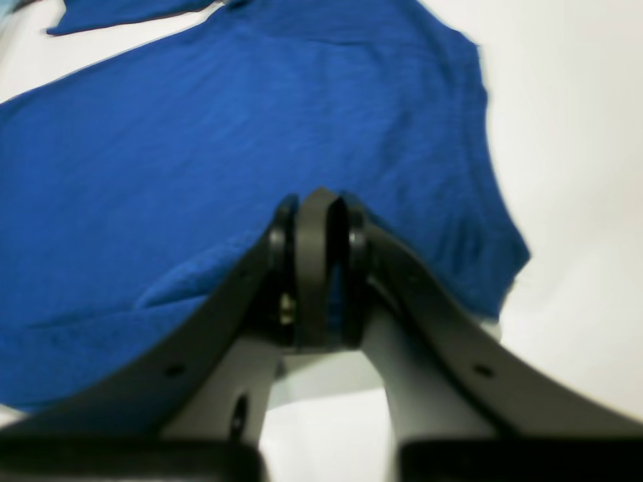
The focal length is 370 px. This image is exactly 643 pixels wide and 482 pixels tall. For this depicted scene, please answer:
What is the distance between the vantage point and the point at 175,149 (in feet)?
1.166

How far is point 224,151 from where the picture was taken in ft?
1.093

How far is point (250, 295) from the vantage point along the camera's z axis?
3.13 inches

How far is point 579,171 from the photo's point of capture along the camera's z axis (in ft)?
0.724

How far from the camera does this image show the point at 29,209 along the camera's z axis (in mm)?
394

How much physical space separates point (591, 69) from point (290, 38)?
260 mm

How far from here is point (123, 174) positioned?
1.207ft

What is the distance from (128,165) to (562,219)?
374 mm

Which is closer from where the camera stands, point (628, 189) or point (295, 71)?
point (628, 189)

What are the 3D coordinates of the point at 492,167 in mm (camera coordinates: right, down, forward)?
(116, -50, 241)

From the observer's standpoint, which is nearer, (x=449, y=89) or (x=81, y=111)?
(x=449, y=89)

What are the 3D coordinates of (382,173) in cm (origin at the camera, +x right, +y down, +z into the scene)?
(4.6, -5.0, 26.8)

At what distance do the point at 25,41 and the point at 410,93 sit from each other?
578 mm

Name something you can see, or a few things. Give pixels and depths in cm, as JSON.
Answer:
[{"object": "blue cloth", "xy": [189, 134], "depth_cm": 35.7}]

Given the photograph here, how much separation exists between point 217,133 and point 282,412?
24.5cm

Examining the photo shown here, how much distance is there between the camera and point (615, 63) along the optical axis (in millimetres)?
240

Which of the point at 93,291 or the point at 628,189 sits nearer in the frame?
the point at 628,189

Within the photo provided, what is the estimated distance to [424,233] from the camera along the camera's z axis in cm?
23.9
